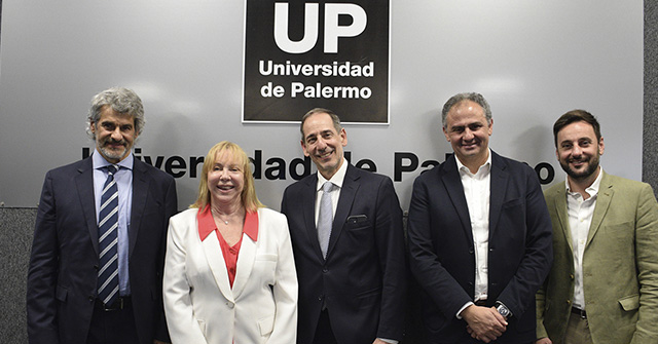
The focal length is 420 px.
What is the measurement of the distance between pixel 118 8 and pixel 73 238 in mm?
1367

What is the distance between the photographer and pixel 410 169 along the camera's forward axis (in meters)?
2.30

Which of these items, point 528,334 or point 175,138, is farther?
point 175,138

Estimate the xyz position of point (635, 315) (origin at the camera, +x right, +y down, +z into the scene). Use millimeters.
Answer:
(1331, 624, 1827)

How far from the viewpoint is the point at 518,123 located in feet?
7.54

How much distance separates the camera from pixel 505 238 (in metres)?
1.77

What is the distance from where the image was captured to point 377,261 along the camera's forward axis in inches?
73.8

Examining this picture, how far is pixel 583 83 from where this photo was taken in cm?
229

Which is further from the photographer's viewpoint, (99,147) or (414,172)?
(414,172)

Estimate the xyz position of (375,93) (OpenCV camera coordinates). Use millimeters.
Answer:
(256, -428, 2307)

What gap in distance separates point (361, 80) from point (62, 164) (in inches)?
68.0

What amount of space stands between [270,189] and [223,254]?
0.70 metres

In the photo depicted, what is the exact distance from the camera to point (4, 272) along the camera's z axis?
233cm

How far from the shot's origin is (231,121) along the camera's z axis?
2336mm

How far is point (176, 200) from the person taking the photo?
6.63 ft

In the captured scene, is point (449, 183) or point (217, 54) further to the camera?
point (217, 54)

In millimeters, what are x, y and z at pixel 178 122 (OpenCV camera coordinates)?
(-841, -275, 2352)

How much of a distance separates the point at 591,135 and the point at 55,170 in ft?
7.94

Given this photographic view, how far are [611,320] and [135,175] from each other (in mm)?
2167

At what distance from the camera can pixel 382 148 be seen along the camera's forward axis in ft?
7.55

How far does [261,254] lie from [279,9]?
4.54 ft
